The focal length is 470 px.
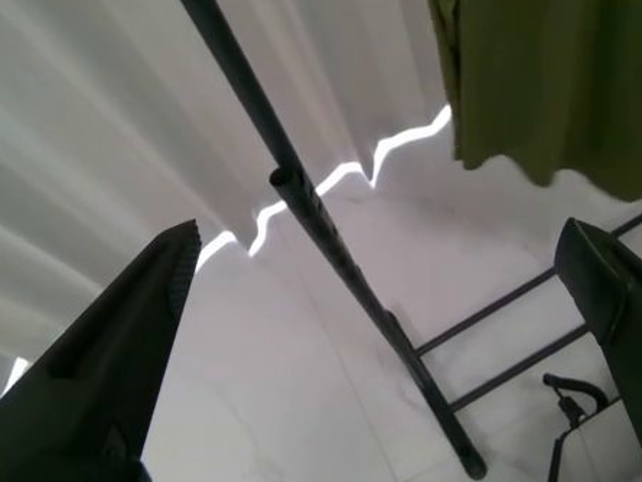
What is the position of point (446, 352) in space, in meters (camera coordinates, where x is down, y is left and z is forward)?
(0.252, -0.284, 1.039)

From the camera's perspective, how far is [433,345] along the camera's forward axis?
41.55 inches

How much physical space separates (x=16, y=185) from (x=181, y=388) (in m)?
0.625

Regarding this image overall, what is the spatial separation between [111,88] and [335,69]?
51.3cm

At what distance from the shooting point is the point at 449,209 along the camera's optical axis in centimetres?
122.7

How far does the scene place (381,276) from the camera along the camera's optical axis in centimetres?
119.7

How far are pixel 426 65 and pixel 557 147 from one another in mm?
726

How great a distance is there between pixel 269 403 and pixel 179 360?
30.5 centimetres

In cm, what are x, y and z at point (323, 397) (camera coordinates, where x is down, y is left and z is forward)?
(36.6, -0.8, 108.6)

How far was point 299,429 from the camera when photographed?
1.069 meters

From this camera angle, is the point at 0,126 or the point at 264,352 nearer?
the point at 0,126

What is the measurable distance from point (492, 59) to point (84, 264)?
44.86 inches

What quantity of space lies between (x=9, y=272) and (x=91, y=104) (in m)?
0.505

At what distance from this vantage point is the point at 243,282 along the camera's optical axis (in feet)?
4.408

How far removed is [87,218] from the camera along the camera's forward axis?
47.65 inches

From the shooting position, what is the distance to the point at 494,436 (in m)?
0.918

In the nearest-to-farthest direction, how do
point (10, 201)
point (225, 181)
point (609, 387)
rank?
point (609, 387) → point (10, 201) → point (225, 181)

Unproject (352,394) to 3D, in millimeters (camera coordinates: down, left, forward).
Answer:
(353, -74, 1067)

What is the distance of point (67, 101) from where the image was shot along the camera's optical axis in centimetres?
97.1

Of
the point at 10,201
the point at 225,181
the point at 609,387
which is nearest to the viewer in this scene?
the point at 609,387

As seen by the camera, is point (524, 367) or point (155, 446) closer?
point (524, 367)

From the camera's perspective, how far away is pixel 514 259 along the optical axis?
1093 millimetres

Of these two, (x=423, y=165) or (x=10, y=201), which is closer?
(x=10, y=201)
